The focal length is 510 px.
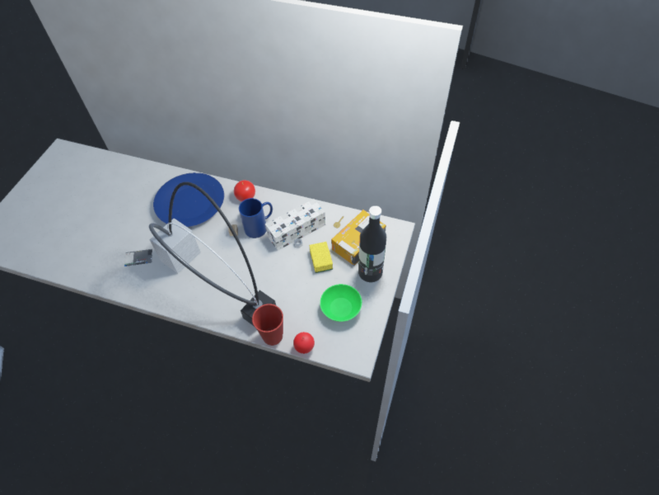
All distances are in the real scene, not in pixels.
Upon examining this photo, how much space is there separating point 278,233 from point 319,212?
151mm

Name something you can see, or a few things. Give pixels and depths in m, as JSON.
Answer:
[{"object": "bottle", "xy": [372, 247], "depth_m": 1.401}, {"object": "bowl", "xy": [340, 302], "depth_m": 1.512}, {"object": "sponge", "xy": [320, 256], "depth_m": 1.568}, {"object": "card", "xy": [138, 257], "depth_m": 1.625}]

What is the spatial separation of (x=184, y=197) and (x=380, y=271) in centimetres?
73.7

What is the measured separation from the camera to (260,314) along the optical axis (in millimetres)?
1405

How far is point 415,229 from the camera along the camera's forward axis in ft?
6.672

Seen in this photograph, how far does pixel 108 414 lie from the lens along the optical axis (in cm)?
221.9

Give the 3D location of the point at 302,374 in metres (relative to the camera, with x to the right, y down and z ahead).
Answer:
(-0.121, 0.570, 2.300)

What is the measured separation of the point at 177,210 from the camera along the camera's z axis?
172.6 centimetres

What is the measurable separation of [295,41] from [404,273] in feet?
3.846

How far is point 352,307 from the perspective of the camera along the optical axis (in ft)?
4.926

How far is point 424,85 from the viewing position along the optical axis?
1482mm

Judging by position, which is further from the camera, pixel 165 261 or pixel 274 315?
pixel 165 261

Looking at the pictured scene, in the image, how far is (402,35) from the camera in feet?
4.526

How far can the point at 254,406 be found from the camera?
2223 mm

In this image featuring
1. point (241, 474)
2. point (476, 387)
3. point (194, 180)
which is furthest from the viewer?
point (476, 387)

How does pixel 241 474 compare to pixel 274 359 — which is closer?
pixel 241 474

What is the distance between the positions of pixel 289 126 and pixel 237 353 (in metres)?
1.116

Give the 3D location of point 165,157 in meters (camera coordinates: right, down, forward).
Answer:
(-0.697, -0.384, 2.175)
